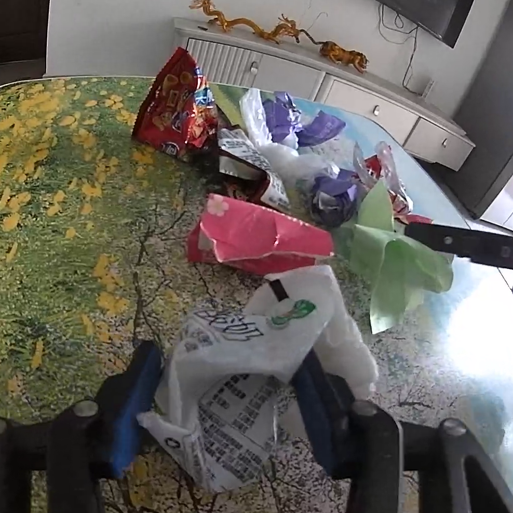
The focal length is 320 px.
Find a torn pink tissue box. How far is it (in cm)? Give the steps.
Location: (245, 235)
Edges: (195, 226), (333, 252)
Size in pixels = sqrt((333 - 195)**2 + (252 - 226)**2) = 140 px
Physical size ~ 7.1 cm
Depth = focal length * physical size / size in pixels = 320 * 7.1 / 140 = 16.2 cm
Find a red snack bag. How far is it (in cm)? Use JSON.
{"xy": [176, 116], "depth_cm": 22.7}
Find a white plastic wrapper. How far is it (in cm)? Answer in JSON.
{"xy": [231, 360], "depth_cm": 10.3}
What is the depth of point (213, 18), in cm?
107.4
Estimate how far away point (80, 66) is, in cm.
117.5
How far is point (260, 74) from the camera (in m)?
1.096
